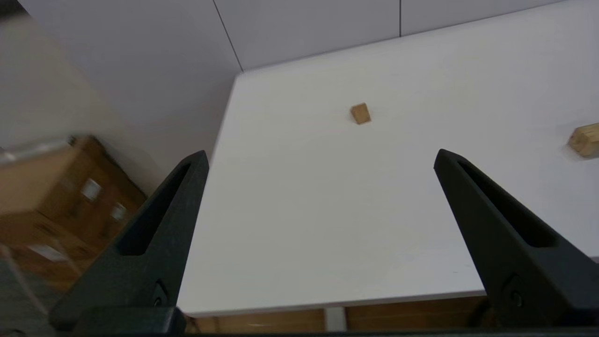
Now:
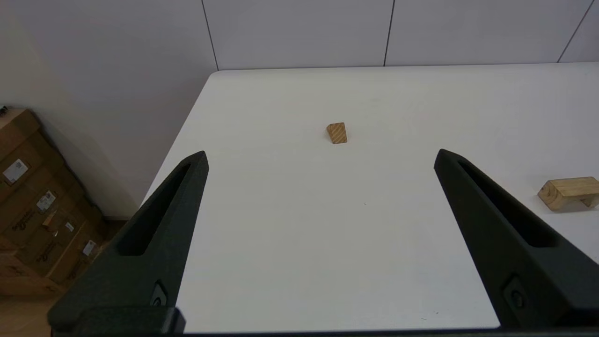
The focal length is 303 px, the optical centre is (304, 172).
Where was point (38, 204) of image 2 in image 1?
[112, 215]
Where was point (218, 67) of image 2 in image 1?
[241, 67]
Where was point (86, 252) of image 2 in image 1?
hidden
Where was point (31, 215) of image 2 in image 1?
[108, 224]
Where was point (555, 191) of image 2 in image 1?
[584, 137]
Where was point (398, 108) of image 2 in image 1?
[417, 78]
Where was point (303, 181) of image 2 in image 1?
[333, 164]
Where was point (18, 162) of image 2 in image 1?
[92, 182]
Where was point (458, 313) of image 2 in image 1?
hidden
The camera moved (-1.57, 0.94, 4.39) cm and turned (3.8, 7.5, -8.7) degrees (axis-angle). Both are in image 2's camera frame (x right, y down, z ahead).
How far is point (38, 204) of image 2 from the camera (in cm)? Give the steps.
In image 1: (112, 215)
Lens distortion: small
With the camera's turn undone = (112, 215) rotated by (-3.8, -7.5, 8.7) degrees = (42, 205)
Shift in x = 42 - 38 = 4 px, too small to triangulate
Depth ≈ 94.9 cm
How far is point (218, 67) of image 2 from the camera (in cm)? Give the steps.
In image 1: (241, 67)
Lens distortion: small
With the camera's turn undone = (241, 67) rotated by (-3.8, -7.5, 8.7) degrees = (216, 75)
Shift in y = 75 - 67 = 8 px, too small to triangulate
Depth ≈ 73.6 cm
